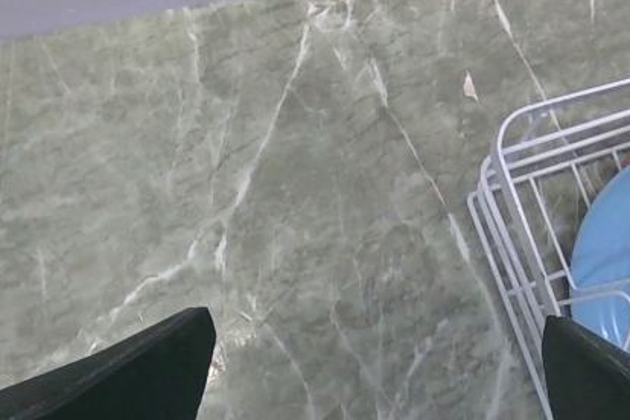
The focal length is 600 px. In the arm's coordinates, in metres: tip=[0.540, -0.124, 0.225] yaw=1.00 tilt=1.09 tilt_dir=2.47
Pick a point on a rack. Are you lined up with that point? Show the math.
Rack: at (559, 146)
Going straight down, the gripper lands at: (323, 355)
Gap right in the image ≈ 0.149 m
Gap up in the image ≈ 0.140 m
Image right, in the arm's axes = (cos(yaw), sin(yaw)) = (cos(1.00), sin(1.00)) = (0.540, 0.841)
Image up, in the arm's axes = (-sin(yaw), cos(yaw)) = (-0.841, 0.540)
Move = gap right × image right + gap up × image up = 0.149 × (0.540, 0.841) + 0.140 × (-0.841, 0.540) = (-0.037, 0.201) m
Target = tip + move = (0.540, -0.124) + (-0.037, 0.201) = (0.503, 0.077) m
Length of the move = √((-0.037)² + 0.201²) = 0.204 m
Lined up (within 0.02 m)? 0.204 ≥ 0.02, so no
